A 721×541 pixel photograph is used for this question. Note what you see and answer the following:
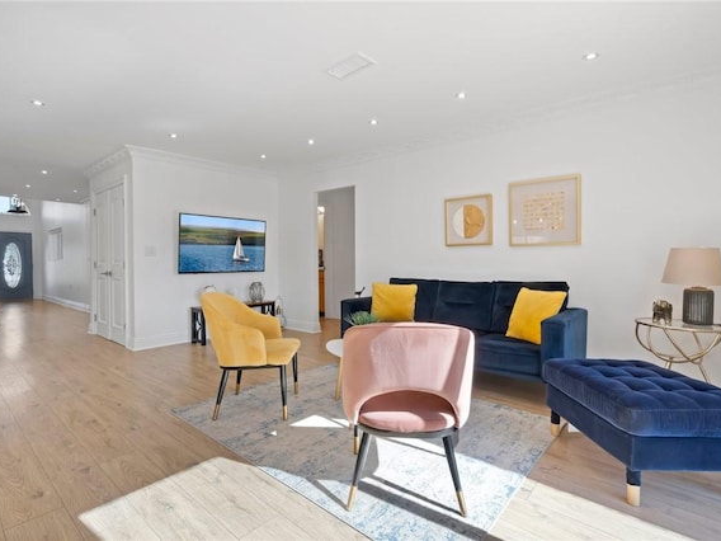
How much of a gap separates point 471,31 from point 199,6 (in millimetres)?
1579

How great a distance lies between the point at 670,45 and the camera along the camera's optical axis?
2.54 m

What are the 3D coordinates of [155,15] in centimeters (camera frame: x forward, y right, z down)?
(221, -115, -144)

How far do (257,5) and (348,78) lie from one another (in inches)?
38.4

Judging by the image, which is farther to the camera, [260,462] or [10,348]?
[10,348]

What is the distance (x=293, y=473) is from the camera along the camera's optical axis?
6.76 ft

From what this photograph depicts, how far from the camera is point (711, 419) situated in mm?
1683

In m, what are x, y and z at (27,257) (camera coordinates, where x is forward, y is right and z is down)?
(11.69, -9.88, -0.39)

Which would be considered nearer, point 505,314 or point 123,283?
point 505,314

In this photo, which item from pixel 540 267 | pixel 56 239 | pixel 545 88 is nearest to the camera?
pixel 545 88

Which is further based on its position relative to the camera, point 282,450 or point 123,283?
point 123,283

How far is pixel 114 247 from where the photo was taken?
17.7 feet

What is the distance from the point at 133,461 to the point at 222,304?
51.7 inches

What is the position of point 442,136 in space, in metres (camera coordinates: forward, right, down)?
(4.42, 0.94, -1.53)

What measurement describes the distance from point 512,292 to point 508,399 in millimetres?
1038

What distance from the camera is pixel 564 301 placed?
10.6ft

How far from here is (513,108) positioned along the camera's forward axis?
363cm

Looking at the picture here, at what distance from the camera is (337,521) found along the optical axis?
66.3 inches

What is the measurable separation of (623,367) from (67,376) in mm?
4766

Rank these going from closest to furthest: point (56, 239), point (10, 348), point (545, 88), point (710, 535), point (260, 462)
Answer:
point (710, 535), point (260, 462), point (545, 88), point (10, 348), point (56, 239)

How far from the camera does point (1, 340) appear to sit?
569cm

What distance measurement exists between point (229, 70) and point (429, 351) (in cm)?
251

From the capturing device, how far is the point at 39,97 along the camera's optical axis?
332 cm
